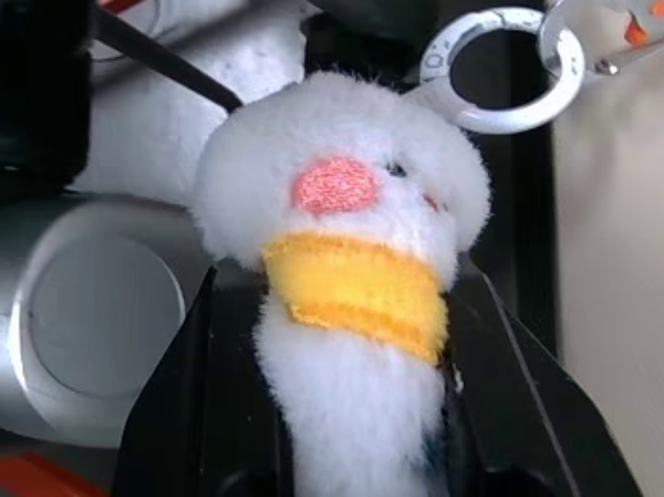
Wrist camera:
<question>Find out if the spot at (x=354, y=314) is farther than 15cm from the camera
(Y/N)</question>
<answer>N</answer>
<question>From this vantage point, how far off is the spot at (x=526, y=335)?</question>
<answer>~7.7cm</answer>
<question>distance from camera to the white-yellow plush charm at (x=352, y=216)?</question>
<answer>~7.4cm</answer>
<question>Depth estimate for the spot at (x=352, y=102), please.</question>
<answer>~8.6cm</answer>
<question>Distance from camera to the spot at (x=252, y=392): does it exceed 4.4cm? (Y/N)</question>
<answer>Y</answer>
